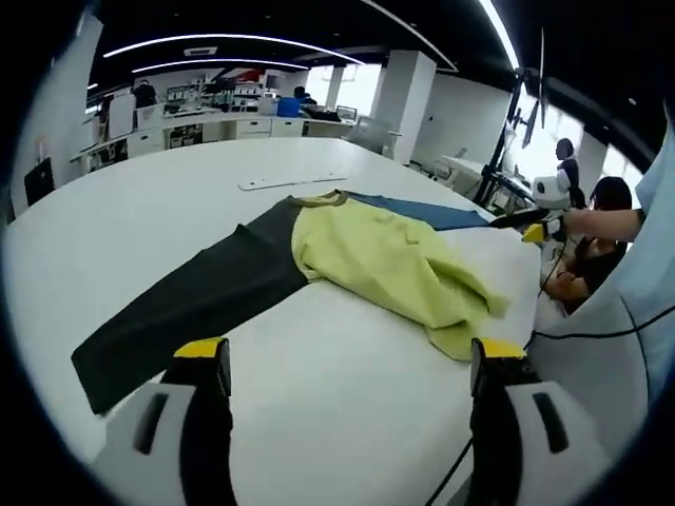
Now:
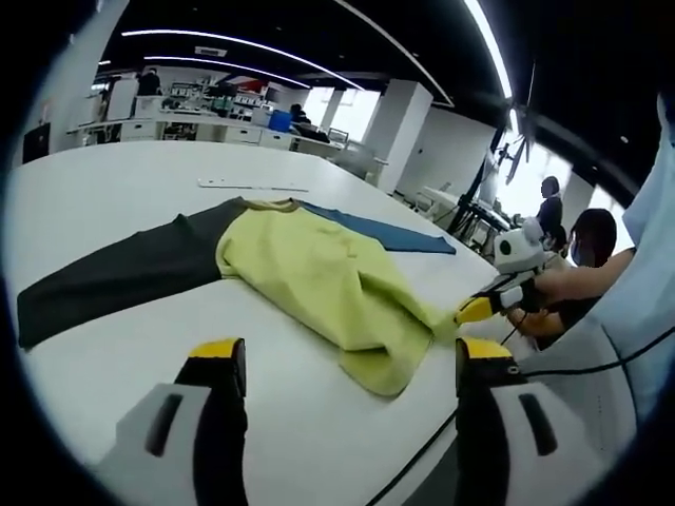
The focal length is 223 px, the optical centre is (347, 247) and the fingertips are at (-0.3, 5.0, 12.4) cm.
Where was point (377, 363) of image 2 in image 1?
[458, 334]
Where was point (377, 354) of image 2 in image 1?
[457, 327]
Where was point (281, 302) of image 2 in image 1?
[374, 298]
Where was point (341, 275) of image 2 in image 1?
[412, 263]
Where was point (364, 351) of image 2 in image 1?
[448, 327]
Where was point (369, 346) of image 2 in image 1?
[452, 322]
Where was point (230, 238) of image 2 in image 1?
[304, 242]
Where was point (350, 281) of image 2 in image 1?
[423, 269]
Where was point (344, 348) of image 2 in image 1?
[432, 327]
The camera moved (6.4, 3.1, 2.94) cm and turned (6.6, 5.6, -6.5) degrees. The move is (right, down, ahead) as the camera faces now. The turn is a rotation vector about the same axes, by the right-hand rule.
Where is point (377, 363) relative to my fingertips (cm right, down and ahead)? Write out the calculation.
Match in image 1: (458, 334)
Lens distortion: too large to triangulate
Estimated depth ≈ 17.7 cm
Right of the camera ≈ 2.6 cm
Down from the camera ≈ 10.2 cm
Offset = (right, down, depth) - fingertips = (2.6, 10.2, 17.7) - (-0.3, 5.0, 12.4) = (2.9, 5.2, 5.3) cm
Between the fingers? no
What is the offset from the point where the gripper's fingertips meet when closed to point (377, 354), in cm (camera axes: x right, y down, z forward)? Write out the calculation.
Match in image 1: (457, 327)
Lens distortion: too large to triangulate
Estimated depth ≈ 18.2 cm
Right of the camera ≈ 2.6 cm
Down from the camera ≈ 9.6 cm
Offset = (right, down, depth) - fingertips = (2.6, 9.6, 18.2) - (-0.3, 5.0, 12.4) = (2.9, 4.6, 5.8) cm
Between the fingers? no
